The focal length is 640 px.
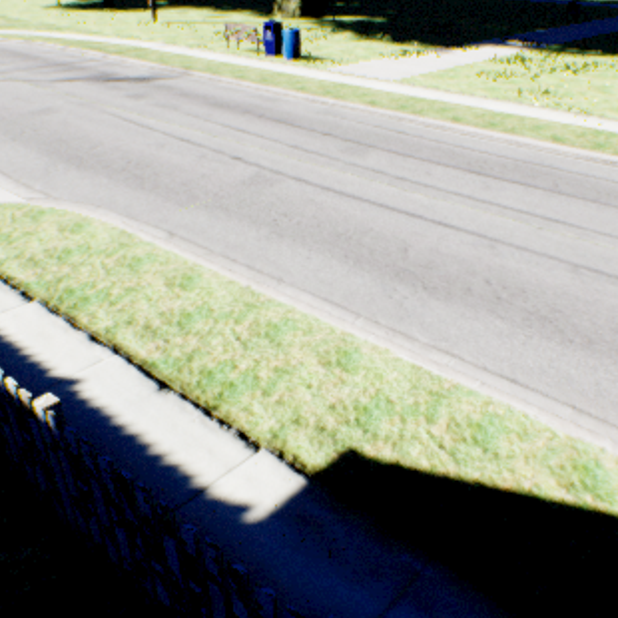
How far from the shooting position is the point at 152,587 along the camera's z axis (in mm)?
4146

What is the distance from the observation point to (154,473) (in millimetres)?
5384

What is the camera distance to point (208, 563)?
10.9 ft

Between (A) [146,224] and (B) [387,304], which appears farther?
(A) [146,224]

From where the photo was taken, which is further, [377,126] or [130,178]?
[377,126]

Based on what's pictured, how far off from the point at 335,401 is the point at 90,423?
226 cm

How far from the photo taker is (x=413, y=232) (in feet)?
32.5

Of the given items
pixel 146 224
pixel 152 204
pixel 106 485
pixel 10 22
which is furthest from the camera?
pixel 10 22

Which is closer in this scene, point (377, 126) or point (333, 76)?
point (377, 126)

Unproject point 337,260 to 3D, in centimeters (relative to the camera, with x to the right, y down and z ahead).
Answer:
(44, -69, 911)

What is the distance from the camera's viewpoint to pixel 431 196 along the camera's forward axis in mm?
11312

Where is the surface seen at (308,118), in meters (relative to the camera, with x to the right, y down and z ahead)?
(0.02, -4.85, 16.35)

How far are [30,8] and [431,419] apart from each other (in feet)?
143

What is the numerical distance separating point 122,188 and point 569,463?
9.20 meters

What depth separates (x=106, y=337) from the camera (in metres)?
7.23

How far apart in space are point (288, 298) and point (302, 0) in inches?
1300

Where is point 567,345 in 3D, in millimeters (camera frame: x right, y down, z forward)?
(2952, 421, 7070)

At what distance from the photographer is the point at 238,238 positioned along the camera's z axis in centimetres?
985

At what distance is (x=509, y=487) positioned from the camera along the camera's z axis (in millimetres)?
5093

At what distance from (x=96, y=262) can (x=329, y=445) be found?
4868 mm

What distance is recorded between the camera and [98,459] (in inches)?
153

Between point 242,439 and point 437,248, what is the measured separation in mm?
4913

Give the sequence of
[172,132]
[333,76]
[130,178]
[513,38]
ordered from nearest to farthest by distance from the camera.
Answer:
[130,178]
[172,132]
[333,76]
[513,38]
